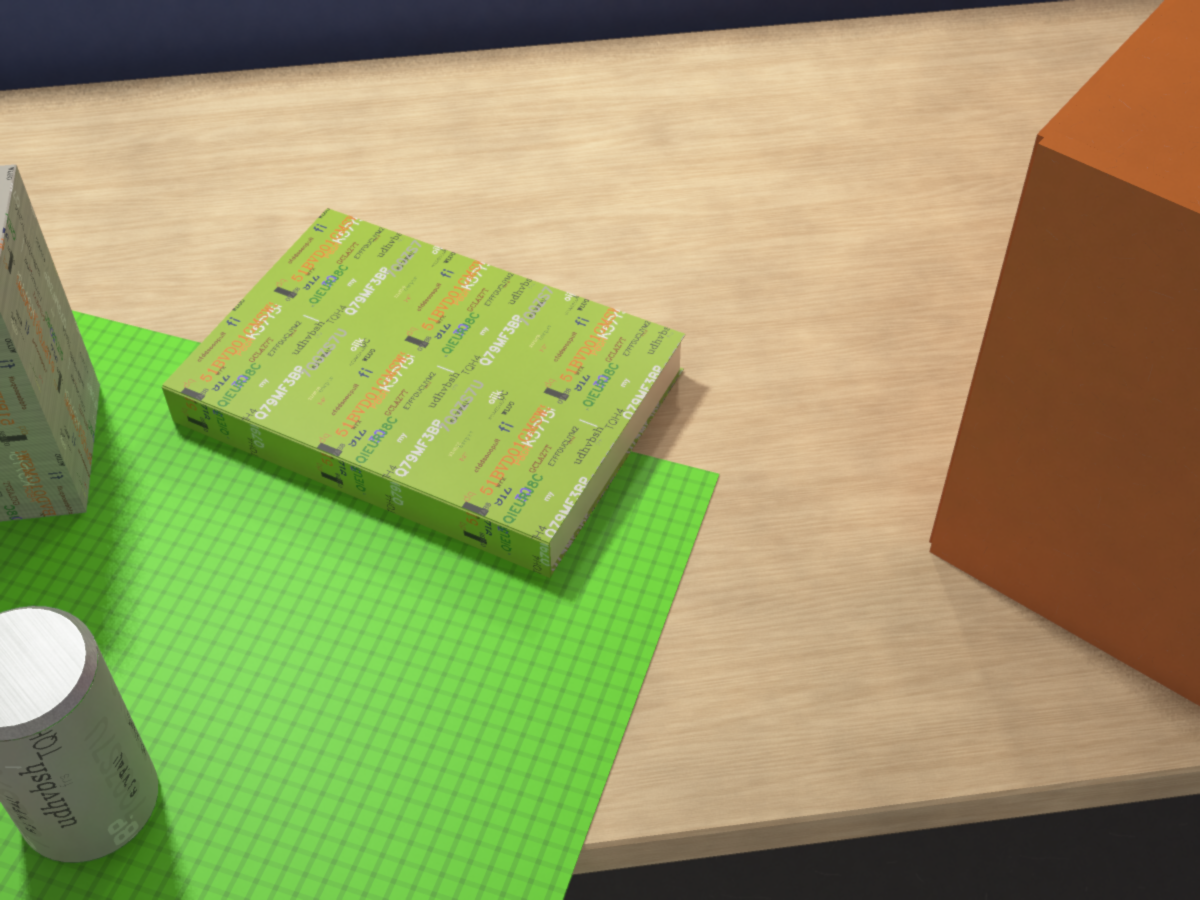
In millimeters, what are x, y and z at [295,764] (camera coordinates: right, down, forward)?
(-149, 154, 747)

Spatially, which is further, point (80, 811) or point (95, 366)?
point (95, 366)

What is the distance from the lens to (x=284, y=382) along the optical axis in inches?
34.22

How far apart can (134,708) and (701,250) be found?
17.73 inches

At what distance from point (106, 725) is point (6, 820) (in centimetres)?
11.3

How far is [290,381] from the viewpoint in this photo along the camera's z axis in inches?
34.23

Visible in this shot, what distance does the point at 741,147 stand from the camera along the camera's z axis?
105.1 cm

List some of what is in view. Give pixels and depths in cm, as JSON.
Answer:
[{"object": "can", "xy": [67, 741], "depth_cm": 64.1}]

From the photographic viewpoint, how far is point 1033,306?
0.672 metres

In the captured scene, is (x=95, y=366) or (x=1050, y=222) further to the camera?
(x=95, y=366)

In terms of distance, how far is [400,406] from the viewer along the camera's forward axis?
857 mm

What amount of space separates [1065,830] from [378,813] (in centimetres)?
107.8

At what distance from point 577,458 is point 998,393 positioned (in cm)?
23.1

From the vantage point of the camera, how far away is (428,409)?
855 millimetres

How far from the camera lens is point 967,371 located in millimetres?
915

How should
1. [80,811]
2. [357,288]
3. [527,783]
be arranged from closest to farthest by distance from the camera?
[80,811] < [527,783] < [357,288]

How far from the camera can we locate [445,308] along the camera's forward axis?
2.975ft

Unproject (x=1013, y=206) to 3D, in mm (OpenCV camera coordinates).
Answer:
(273, -161, 1010)
